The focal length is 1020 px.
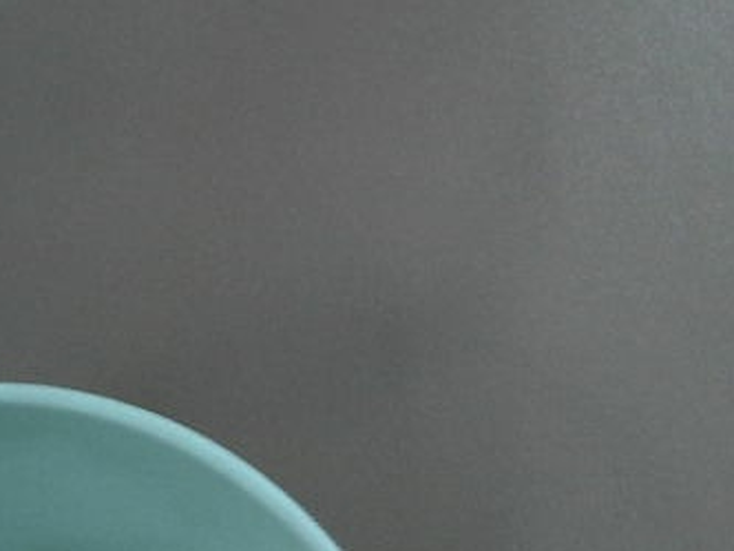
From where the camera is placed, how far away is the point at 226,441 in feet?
0.63

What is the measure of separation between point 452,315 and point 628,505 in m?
0.05

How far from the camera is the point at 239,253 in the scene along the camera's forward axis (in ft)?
0.67

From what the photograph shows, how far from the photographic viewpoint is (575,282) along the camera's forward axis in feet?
0.67

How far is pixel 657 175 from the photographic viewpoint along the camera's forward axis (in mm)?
211

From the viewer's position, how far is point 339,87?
0.21m

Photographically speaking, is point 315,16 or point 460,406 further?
point 315,16

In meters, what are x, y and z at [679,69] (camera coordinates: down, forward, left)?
(-0.042, 0.217, -0.063)

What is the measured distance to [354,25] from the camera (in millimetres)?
217

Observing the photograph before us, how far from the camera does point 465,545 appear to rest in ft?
0.62

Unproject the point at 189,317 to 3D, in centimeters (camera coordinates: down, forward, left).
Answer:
(0.8, 19.9, 3.5)

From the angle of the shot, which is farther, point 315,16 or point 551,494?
point 315,16

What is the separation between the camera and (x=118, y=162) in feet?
0.68

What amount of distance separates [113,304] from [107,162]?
0.03 meters

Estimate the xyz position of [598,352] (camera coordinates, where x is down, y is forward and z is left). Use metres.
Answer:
(0.015, 0.201, -0.044)

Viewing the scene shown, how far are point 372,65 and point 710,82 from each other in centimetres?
6.9

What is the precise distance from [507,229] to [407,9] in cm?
5.1

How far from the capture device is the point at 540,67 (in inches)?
8.52
